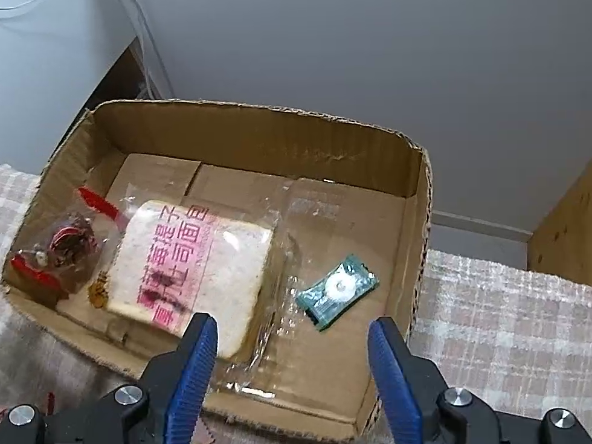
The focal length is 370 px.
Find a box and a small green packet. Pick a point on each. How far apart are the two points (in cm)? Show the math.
Box: pixel (225, 154), depth ≈ 27.2 cm
Small green packet: pixel (348, 282), depth ≈ 22.3 cm
Gap across the image ≈ 12.2 cm
Depth gap = 27.2 - 22.3 = 4.9 cm
Straight-line distance = sqrt(gap across the image^2 + depth gap^2) = sqrt(12.2^2 + 4.9^2) = 13.1 cm
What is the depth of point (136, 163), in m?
0.30
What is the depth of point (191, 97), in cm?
80.4
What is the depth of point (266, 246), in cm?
20.9
